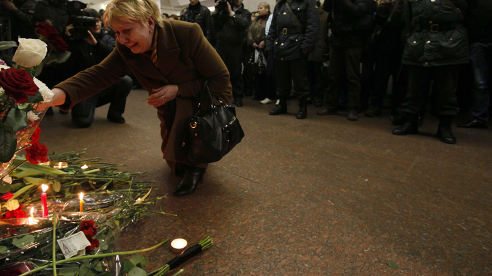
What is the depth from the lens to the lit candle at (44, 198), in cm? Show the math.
Edges: (44, 184), (44, 217)
Actual size across the line of sight ≈ 14.4 cm
Size in the image = 217 - 184 = 33 px
Focal length ≈ 330 px
Depth = focal length * actual size / size in the image = 330 * 14.4 / 33 = 144.0 cm
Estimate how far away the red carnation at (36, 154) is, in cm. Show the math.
Edges: (24, 150), (47, 150)
Actual size across the line of sight ≈ 9.1 cm
Size in the image = 47 - 24 = 23 px
Depth = focal length * actual size / size in the image = 330 * 9.1 / 23 = 130.6 cm
